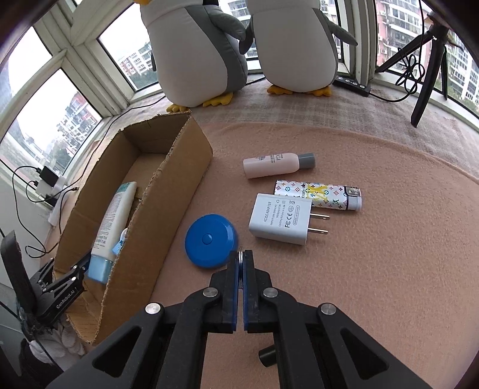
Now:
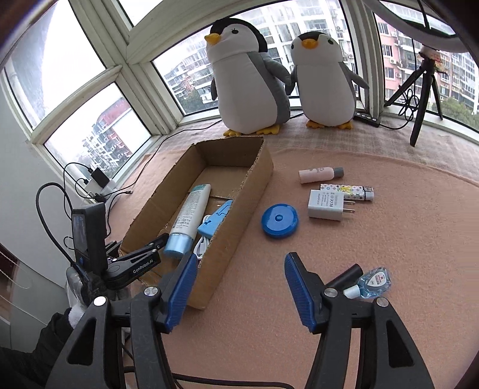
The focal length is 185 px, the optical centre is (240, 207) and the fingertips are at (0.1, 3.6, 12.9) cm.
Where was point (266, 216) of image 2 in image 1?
[191, 235]
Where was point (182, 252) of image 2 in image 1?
[102, 281]
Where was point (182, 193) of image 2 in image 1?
[110, 194]
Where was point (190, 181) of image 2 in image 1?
[120, 178]
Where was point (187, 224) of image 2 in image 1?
[103, 243]
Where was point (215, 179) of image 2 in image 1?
[144, 173]
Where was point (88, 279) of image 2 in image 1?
[24, 318]
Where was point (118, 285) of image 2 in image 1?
[49, 322]
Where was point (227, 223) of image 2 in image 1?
[131, 247]
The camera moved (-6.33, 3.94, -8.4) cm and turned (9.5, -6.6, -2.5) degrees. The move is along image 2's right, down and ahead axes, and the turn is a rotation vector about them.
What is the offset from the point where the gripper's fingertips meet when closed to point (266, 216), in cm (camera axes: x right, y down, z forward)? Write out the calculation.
Same point in image 1: (191, 235)
Lens distortion: small
Corrected for the turn = (191, 235) rotated by (-9.5, 6.6, 2.5) degrees = (210, 265)
Disparity in x = 210 - 266 = -56 px
Pixels from centre = 210 - 240 = -30 px
Depth = (focal length · move right - pixels from centre · move ahead) / disparity = (185 · (-6.33) - (-30) · (-8.4)) / (-56) = (-1171.05 - 252) / (-56) = -1423.05 / (-56) = 25.4 cm
Right of the camera = (x - centre x) · depth / focal length = (266 - 240) · 25.4 / 185 = 3.6 cm
Down from the camera = (y - centre y) · depth / focal length = (216 - 207) · 25.4 / 185 = 1.2 cm
Offset = (right, down, depth) - fingertips = (3.6, 1.2, 25.4) - (0.1, 3.6, 12.9) = (3.5, -2.4, 12.5) cm
If I closed now, would that point be between the fingertips? no
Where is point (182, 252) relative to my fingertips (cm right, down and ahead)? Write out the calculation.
Same point in image 1: (102, 281)
Lens distortion: too large to triangulate
Estimated depth ≈ 23.8 cm
Right of the camera ≈ -7.9 cm
Down from the camera ≈ 6.1 cm
Offset = (right, down, depth) - fingertips = (-7.9, 6.1, 23.8) - (0.1, 3.6, 12.9) = (-8.0, 2.5, 10.9) cm
If I closed now, would that point be between the fingertips? no
